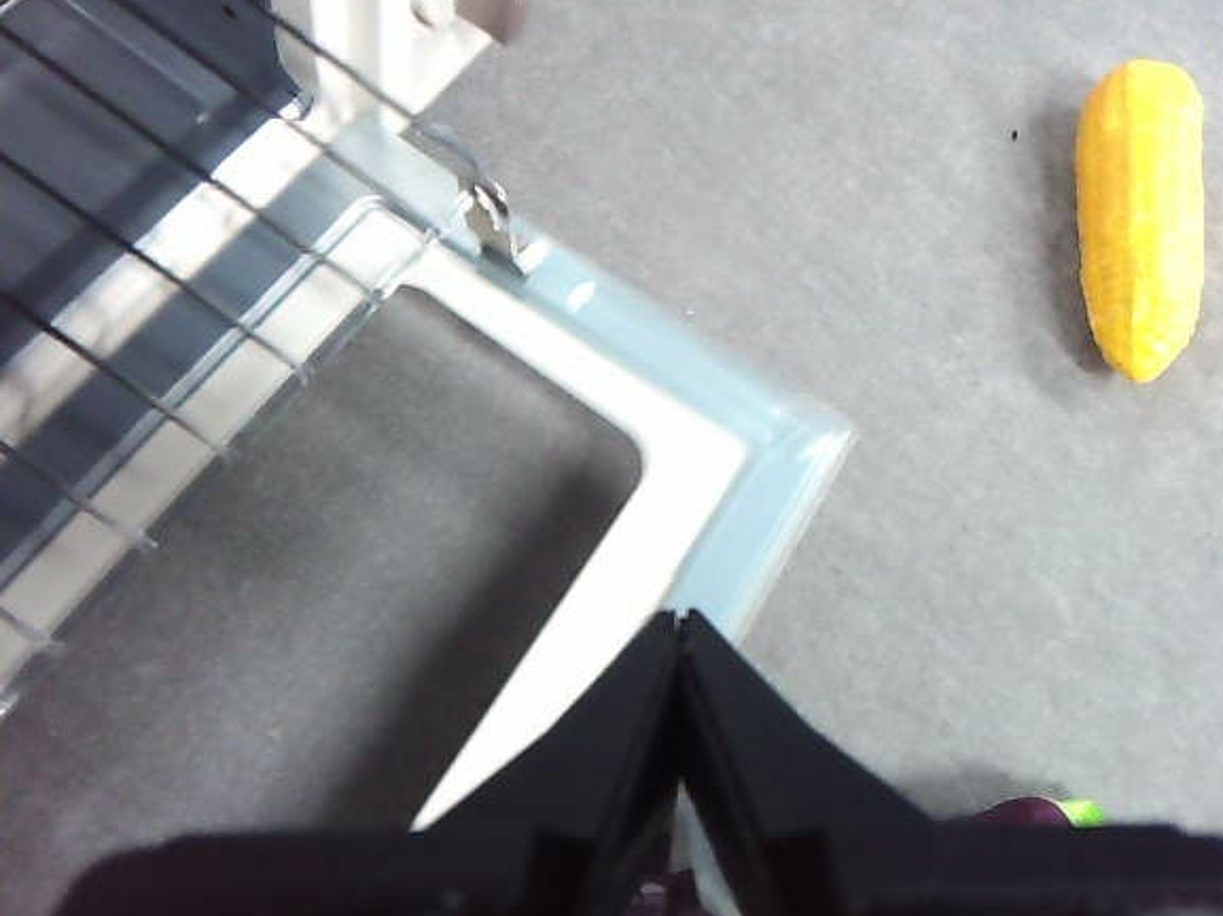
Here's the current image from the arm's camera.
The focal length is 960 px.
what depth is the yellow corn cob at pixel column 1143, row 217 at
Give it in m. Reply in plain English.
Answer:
The distance between the lens and the yellow corn cob at pixel column 1143, row 217 is 0.349 meters.
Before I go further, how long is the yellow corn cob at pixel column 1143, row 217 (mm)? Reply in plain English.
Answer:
The longest visible dimension of the yellow corn cob at pixel column 1143, row 217 is 129 millimeters.
